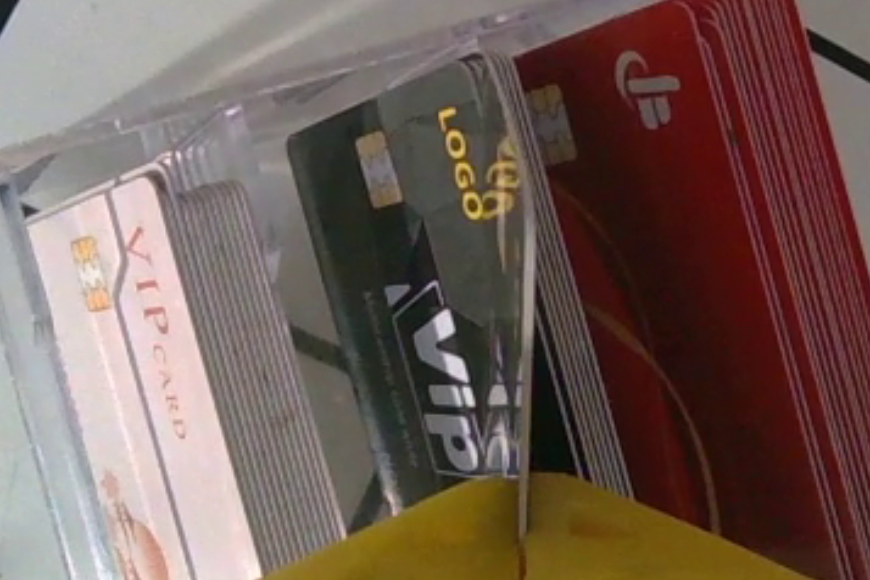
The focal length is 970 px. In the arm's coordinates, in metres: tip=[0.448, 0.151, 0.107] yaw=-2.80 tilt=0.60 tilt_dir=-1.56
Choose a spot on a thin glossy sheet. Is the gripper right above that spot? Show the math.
Thin glossy sheet: at (503, 313)
Spot straight below the gripper: (464, 470)
Offset right in the image ≈ 0.004 m
Offset up in the image ≈ 0.020 m
Image right, in the arm's axes = (cos(yaw), sin(yaw)) = (cos(-2.80), sin(-2.80)) = (-0.942, -0.335)
Image up, in the arm's axes = (-sin(yaw), cos(yaw)) = (0.335, -0.942)
Move = offset right × image right + offset up × image up = 0.004 × (-0.942, -0.335) + 0.020 × (0.335, -0.942) = (0.003, -0.020) m
Target = tip + move = (0.448, 0.151) + (0.003, -0.020) = (0.451, 0.131) m
Length of the move = √(0.003² + (-0.020)²) = 0.02022 m
Lined up (within 0.02 m)? 0.02022 ≥ 0.02, so no
